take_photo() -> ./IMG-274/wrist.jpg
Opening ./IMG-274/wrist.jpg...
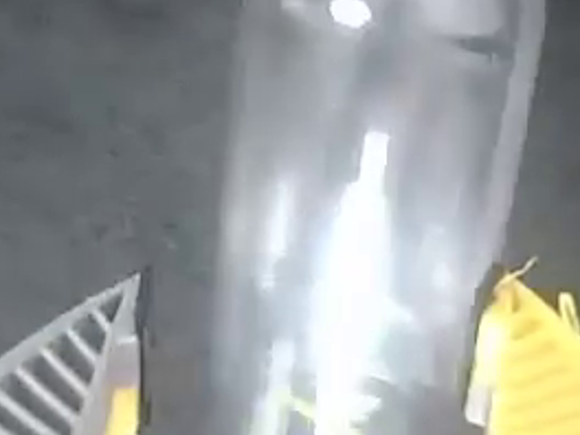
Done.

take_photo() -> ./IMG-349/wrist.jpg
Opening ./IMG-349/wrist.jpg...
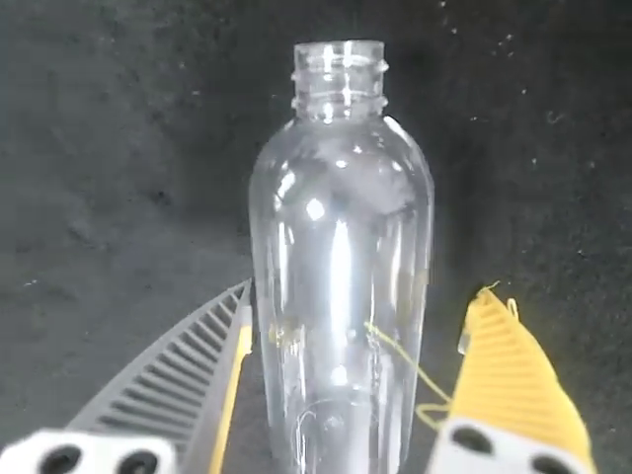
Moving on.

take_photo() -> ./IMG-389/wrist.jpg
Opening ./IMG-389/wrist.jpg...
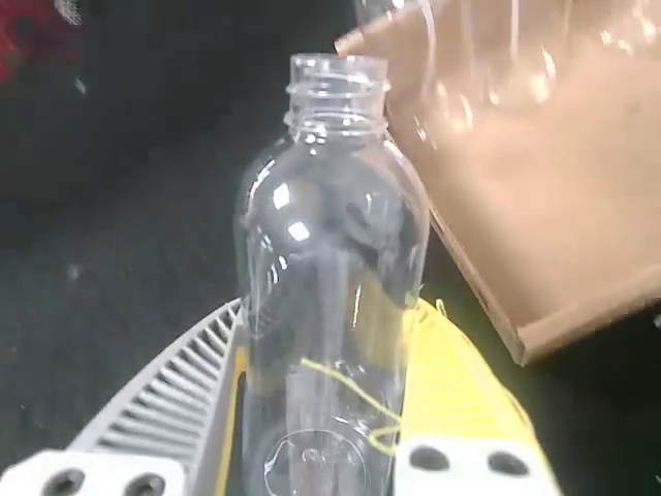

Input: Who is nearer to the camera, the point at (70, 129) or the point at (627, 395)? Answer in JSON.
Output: {"result": "point at (627, 395)"}
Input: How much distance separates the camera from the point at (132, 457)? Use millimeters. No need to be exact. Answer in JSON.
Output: {"result_mm": 75}
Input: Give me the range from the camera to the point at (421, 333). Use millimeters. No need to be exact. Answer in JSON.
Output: {"result_mm": 116}
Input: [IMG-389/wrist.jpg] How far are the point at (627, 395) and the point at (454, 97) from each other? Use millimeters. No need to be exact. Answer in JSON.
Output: {"result_mm": 161}
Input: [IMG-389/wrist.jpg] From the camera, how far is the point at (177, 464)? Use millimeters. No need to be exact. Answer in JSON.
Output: {"result_mm": 74}
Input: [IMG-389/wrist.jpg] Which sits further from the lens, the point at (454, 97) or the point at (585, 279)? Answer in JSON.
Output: {"result": "point at (454, 97)"}
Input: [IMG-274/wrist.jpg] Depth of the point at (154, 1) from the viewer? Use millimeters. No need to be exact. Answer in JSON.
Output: {"result_mm": 173}
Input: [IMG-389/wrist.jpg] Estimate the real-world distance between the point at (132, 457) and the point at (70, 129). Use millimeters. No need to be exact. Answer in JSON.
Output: {"result_mm": 388}
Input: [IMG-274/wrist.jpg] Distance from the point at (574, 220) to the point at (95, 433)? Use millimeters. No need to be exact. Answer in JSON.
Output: {"result_mm": 102}
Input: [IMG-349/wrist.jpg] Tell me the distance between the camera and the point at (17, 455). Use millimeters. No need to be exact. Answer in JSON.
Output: {"result_mm": 68}
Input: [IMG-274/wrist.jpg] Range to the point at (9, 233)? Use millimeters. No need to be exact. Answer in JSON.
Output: {"result_mm": 196}
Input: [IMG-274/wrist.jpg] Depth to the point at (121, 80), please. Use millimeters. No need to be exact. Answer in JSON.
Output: {"result_mm": 179}
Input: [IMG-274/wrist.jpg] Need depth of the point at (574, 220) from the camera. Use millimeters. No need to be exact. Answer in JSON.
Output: {"result_mm": 178}
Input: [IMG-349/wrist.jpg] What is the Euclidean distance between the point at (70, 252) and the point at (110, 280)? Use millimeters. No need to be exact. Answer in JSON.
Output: {"result_mm": 14}
